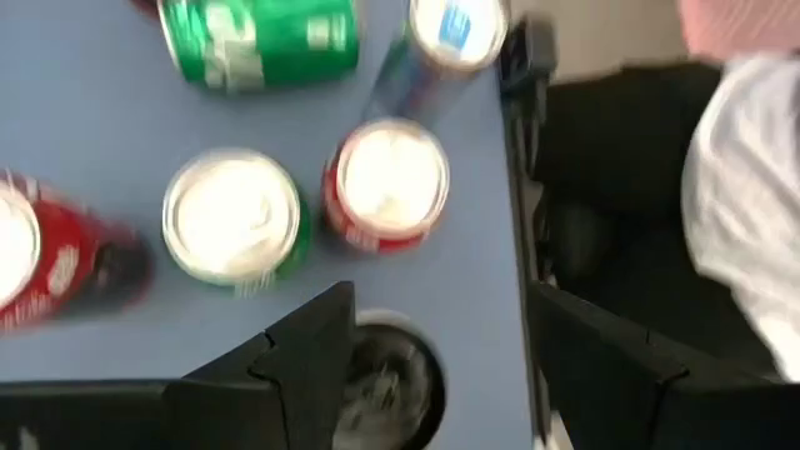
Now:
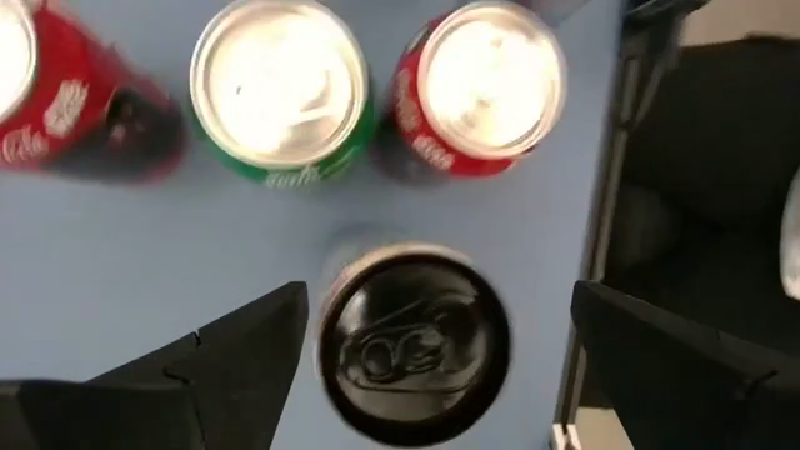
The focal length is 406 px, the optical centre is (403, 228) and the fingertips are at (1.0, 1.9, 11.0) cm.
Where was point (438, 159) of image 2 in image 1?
[367, 245]
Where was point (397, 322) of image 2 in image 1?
[357, 378]
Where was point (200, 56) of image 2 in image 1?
[169, 206]
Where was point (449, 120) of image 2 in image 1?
[368, 215]
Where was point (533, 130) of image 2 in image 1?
[434, 205]
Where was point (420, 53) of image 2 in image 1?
[336, 167]
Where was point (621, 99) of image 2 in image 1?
[517, 147]
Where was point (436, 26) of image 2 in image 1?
[344, 147]
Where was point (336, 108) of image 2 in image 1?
[279, 221]
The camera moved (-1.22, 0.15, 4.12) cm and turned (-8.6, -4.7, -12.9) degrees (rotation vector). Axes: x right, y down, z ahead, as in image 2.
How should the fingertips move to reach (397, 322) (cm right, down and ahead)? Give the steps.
Same point in image 1: (357, 378)
Lens distortion: small
With the camera's turn undone = (357, 378) rotated by (8.6, 4.7, 12.9) degrees = (367, 302)
Shift in x = 367 - 397 = -30 px
Pixels from centre = 367 - 403 = -36 px
Depth = (focal length * move right - pixels from centre * move ahead) / shift = (406 * (-1.22) - (-36) * 4.12) / (-30) = (-495.32 - (-148.32)) / (-30) = -347 / (-30) = 11.6 cm
Right of the camera = (x - centre x) * depth / focal length = (397 - 403) * 11.6 / 406 = -0.2 cm
Down from the camera = (y - centre y) * depth / focal length = (322 - 228) * 11.6 / 406 = 2.7 cm
Offset = (right, down, depth) - fingertips = (-0.2, 2.7, 11.6) - (1.0, 1.9, 11.0) = (-1.2, 0.8, 0.6) cm
Would the fingertips close on that exact spot? yes
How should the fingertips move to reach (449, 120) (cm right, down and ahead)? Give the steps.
Same point in image 1: (368, 215)
Lens distortion: small
With the camera's turn undone = (368, 215) rotated by (8.6, 4.7, 12.9) degrees = (412, 150)
Shift in x = 412 - 449 = -37 px
Pixels from centre = 412 - 403 = 9 px
Depth = (focal length * move right - pixels from centre * move ahead) / shift = (406 * (-1.22) - 9 * 4.12) / (-37) = (-495.32 - 37.08) / (-37) = -532.4 / (-37) = 14.4 cm
Right of the camera = (x - centre x) * depth / focal length = (449 - 403) * 14.4 / 406 = 1.6 cm
Down from the camera = (y - centre y) * depth / focal length = (120 - 228) * 14.4 / 406 = -3.8 cm
Offset = (right, down, depth) - fingertips = (1.6, -3.8, 14.4) - (1.0, 1.9, 11.0) = (0.6, -5.7, 3.4) cm
Would the fingertips close on that exact spot? no
